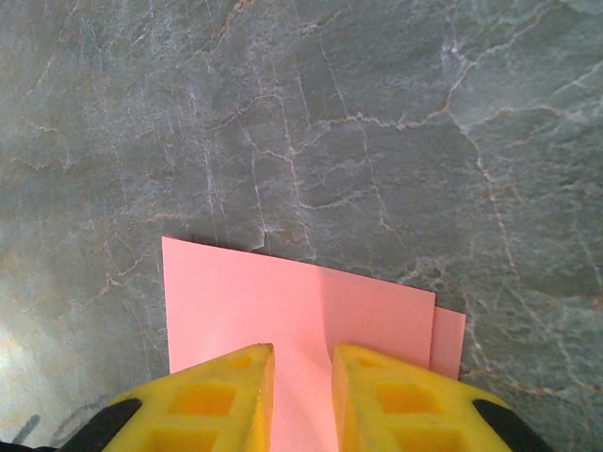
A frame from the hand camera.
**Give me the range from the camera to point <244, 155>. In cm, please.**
Point <244, 155> sits about 10.8cm away.

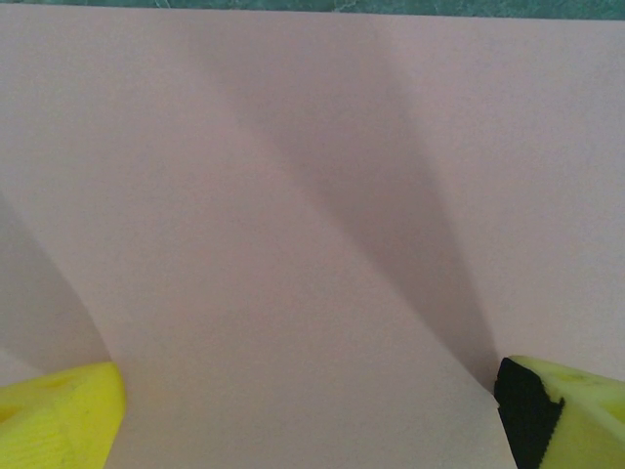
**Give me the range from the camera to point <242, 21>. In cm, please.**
Point <242, 21> sits about 9.2cm away.

